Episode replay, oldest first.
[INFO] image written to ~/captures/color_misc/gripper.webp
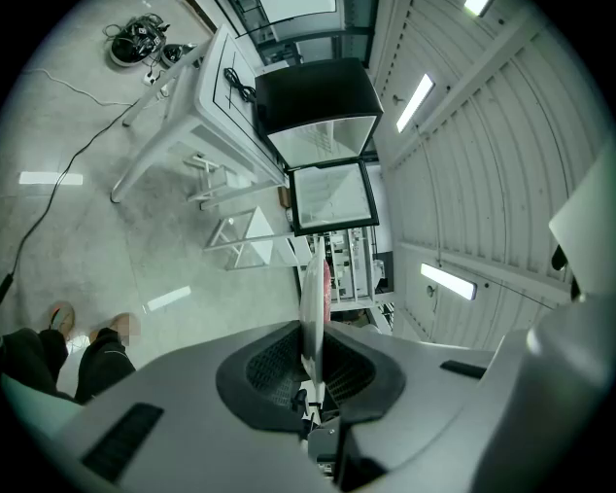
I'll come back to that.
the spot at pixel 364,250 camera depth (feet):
10.7
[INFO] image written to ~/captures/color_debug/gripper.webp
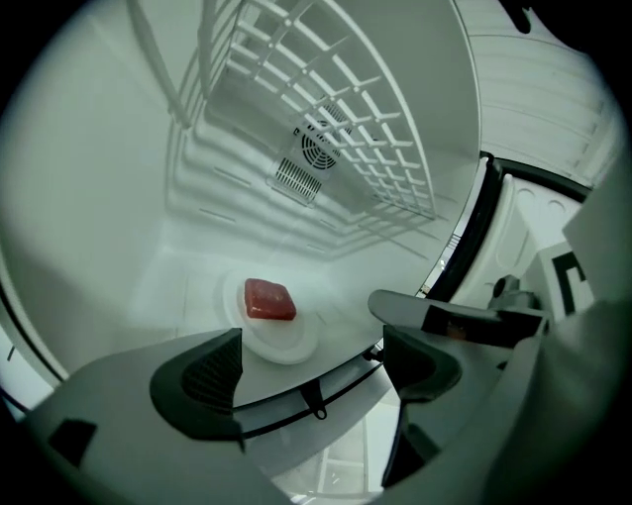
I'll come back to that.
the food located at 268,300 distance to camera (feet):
0.6
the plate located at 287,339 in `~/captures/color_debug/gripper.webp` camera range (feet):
0.5
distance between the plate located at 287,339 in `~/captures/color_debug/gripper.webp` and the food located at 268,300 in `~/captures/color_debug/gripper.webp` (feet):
0.2
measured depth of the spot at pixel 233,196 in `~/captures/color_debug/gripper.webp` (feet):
0.6
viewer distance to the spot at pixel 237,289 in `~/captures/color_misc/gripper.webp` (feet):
4.7
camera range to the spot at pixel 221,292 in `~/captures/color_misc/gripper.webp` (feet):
3.9
